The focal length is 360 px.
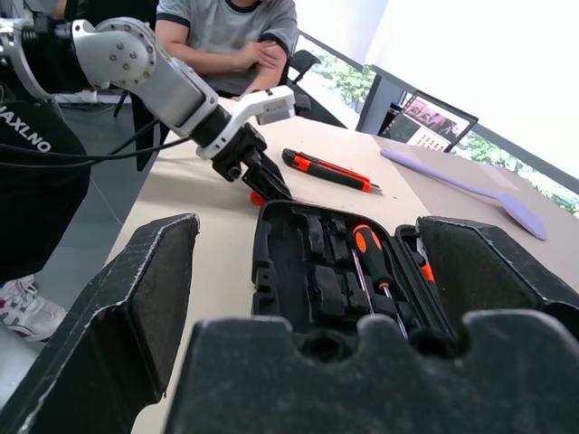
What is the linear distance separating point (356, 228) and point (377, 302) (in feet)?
0.353

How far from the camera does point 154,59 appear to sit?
31.4 cm

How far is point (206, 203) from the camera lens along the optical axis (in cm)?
38.1

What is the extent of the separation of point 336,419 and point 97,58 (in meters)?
0.344

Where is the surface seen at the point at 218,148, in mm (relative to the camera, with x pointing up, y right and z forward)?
(68, -69, 368)

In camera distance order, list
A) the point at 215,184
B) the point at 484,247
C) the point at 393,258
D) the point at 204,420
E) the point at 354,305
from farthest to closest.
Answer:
the point at 215,184 > the point at 393,258 > the point at 354,305 > the point at 484,247 > the point at 204,420

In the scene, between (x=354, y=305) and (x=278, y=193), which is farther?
(x=278, y=193)

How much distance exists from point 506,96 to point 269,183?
89.4 centimetres

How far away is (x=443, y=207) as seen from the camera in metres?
0.540

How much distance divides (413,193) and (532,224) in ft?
0.653

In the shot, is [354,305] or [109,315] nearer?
[109,315]

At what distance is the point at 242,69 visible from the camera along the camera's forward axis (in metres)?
1.022

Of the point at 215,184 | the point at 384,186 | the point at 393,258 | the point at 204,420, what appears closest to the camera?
the point at 204,420

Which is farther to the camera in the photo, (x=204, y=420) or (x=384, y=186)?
(x=384, y=186)

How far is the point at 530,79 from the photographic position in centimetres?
91.0

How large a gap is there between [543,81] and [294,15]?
685 millimetres

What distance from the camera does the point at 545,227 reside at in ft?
1.919

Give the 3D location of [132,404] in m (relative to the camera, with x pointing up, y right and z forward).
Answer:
(-0.035, -0.028, 0.064)

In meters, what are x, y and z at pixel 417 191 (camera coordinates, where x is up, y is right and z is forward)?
(0.037, 0.212, 0.566)

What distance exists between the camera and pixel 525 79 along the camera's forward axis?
3.026ft

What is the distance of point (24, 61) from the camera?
28.9 cm

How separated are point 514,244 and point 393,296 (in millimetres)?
255

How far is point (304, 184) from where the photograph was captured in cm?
48.0
